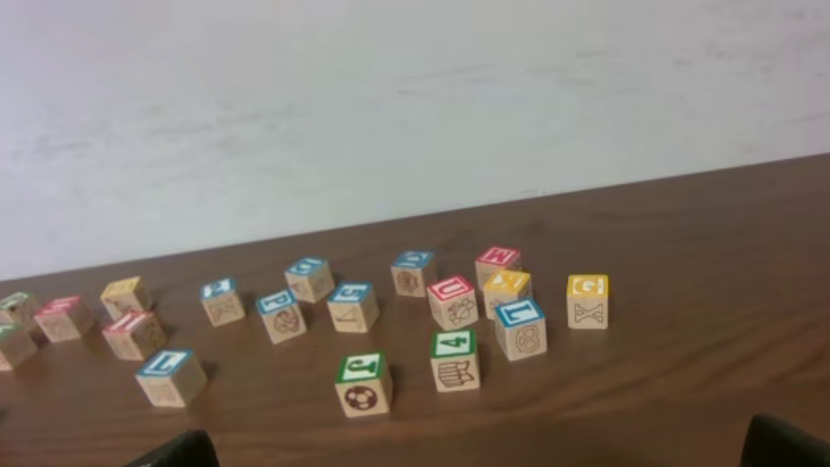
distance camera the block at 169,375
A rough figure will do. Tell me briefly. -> The depth of the block at 169,375 is 14 in.
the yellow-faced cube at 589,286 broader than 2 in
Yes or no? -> no
